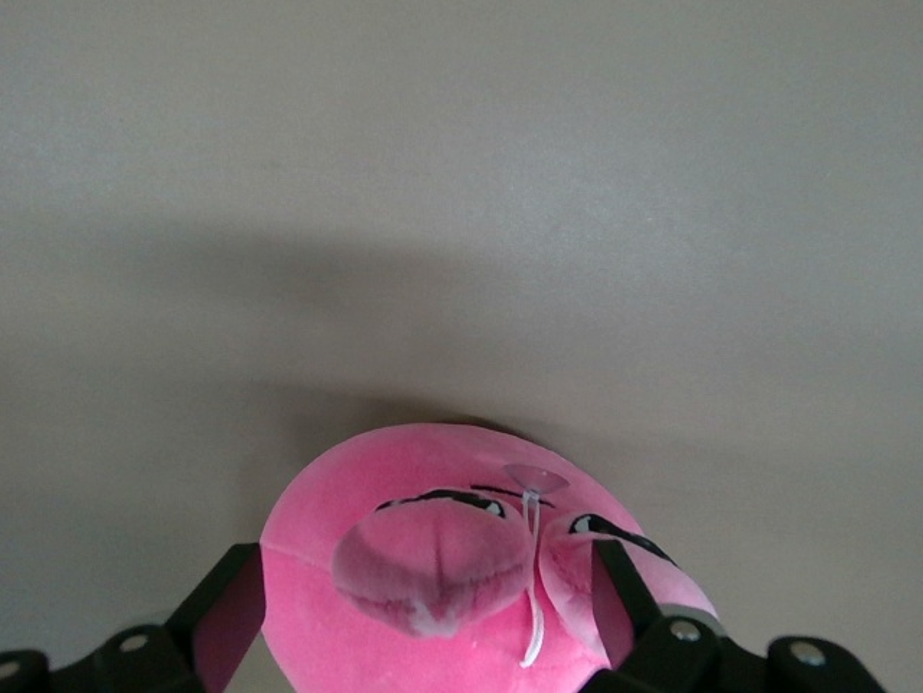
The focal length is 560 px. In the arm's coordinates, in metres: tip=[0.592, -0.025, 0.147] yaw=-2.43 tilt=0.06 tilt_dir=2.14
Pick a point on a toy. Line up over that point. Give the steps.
Toy: pixel (427, 545)
Going straight down, the gripper lands at: (429, 539)
Gap right in the image ~ 0.000 m
Gap up in the image ~ 0.000 m
Image right, in the arm's axes = (cos(yaw), sin(yaw)) = (cos(-2.43), sin(-2.43)) = (-0.757, -0.653)
Image up, in the arm's axes = (-sin(yaw), cos(yaw)) = (0.653, -0.757)
Move = gap right * image right + gap up * image up = 0.000 * (-0.757, -0.653) + 0.000 * (0.653, -0.757) = (0.000, 0.000) m
Target = tip + move = (0.592, -0.025) + (0.000, 0.000) = (0.592, -0.025) m
Distance to move = sqrt(0.000**2 + 0.000**2) = 0.000 m
Lined up before the move (within 0.02 m)? 0.000 < 0.02, so yes
